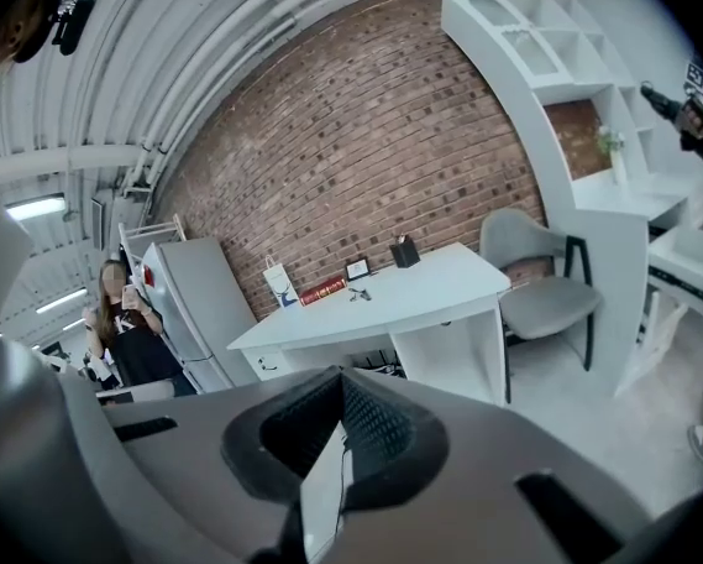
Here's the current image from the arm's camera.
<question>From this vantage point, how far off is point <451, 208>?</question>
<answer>~0.865 meters</answer>
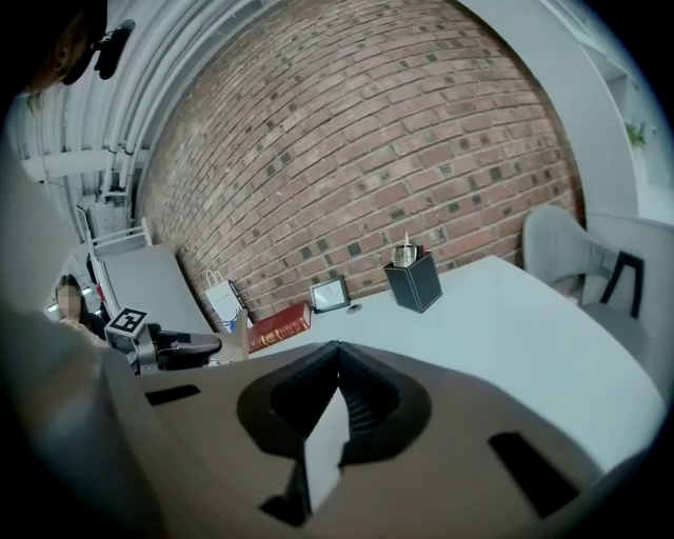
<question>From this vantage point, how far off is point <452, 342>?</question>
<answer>~0.219 meters</answer>
